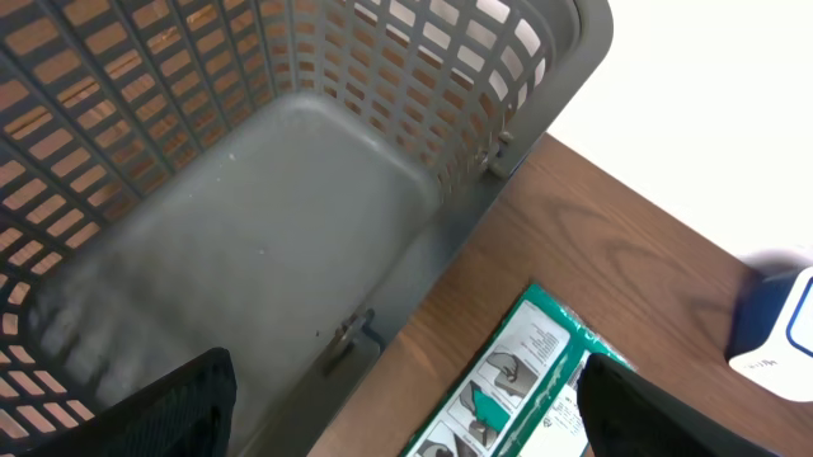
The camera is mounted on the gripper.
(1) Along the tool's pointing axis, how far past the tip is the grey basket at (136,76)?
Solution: 261mm
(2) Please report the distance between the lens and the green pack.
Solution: 392mm
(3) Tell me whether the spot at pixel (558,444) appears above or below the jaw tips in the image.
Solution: below
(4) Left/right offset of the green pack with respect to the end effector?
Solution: right by 92mm
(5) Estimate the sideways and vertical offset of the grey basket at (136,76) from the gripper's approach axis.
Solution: left by 209mm; up by 39mm
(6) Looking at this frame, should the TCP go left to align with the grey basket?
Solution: yep
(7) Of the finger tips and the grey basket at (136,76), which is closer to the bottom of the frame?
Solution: the finger tips
